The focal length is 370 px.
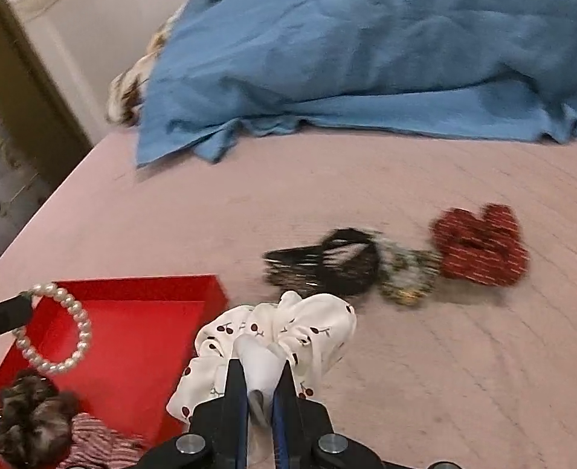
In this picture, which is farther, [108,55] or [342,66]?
[108,55]

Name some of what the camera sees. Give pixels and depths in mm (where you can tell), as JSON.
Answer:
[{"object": "pearl-and-green-bead bracelet", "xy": [55, 329]}, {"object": "white cherry-print scrunchie", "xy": [289, 327], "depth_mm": 134}]

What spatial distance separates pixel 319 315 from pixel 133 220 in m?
0.440

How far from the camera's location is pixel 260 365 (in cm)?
11.2

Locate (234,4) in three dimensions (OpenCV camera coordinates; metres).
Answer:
(-0.096, -0.473, 0.647)

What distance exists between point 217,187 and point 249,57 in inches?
8.87

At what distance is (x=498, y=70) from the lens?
420 mm

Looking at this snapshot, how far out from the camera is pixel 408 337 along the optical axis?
10.38 inches

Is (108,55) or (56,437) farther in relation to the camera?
(108,55)

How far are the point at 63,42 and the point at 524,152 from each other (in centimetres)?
133.4

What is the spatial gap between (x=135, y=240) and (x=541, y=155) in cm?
53.6

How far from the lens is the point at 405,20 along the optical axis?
430 millimetres

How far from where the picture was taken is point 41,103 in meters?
0.985

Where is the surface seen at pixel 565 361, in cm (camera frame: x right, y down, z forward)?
(20.7, 8.4, 20.4)

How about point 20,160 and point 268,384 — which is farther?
point 20,160

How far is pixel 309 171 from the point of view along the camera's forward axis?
0.470 metres

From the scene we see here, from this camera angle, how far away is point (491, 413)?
19.9cm

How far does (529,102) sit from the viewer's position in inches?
16.84
